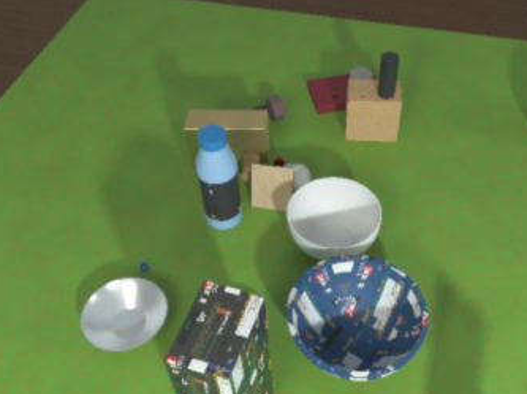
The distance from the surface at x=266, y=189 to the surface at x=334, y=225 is 9.3 cm.
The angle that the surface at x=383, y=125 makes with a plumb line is 0°.
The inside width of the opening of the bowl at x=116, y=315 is 8.5 cm.
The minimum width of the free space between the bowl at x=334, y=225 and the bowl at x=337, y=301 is 1.7 cm.
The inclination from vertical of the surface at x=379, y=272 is 19°.
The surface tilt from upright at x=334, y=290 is 34°.
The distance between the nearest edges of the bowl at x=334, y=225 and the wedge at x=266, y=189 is 2.5 cm.
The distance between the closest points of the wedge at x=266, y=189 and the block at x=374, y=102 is 12.9 cm.
